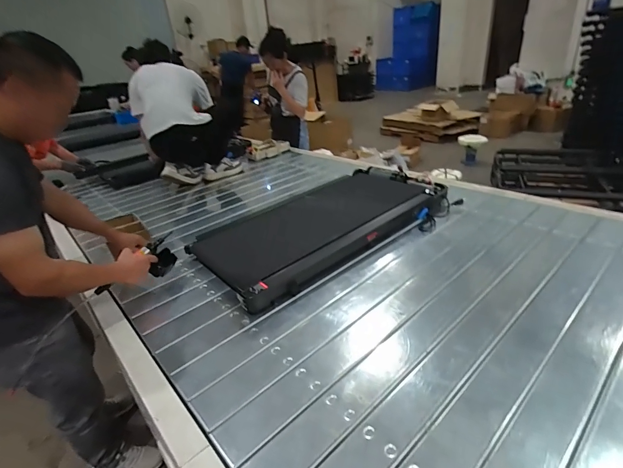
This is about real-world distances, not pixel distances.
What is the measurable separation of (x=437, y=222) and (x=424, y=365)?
2.553ft

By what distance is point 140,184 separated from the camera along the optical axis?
2486mm

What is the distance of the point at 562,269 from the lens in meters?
1.099

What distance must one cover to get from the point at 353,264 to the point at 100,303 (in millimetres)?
821

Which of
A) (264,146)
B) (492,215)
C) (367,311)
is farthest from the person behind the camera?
(264,146)

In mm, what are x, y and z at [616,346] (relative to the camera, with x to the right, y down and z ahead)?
(716, 263, 826)

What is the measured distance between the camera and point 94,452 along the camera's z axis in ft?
4.118

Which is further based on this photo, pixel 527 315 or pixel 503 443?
pixel 527 315

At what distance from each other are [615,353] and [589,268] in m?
0.369

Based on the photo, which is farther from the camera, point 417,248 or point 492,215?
point 492,215

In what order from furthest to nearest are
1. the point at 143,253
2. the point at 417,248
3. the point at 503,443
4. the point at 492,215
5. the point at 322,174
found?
1. the point at 322,174
2. the point at 492,215
3. the point at 417,248
4. the point at 143,253
5. the point at 503,443

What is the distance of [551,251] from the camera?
1195mm

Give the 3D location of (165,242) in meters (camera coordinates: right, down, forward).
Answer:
(-0.620, 0.038, 1.501)

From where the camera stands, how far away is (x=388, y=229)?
1354 mm

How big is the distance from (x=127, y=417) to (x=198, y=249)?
0.888 metres

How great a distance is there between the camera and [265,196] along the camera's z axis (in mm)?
2291

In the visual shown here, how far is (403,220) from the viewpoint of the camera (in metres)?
1.397

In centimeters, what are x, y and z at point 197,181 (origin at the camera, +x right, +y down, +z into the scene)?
(-73.1, -33.7, 225.8)

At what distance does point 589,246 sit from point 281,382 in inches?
44.82

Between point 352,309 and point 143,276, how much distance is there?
68.7 cm

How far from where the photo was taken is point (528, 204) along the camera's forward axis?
1.552 metres

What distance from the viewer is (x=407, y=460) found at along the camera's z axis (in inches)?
24.57

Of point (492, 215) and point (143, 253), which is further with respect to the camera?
point (492, 215)
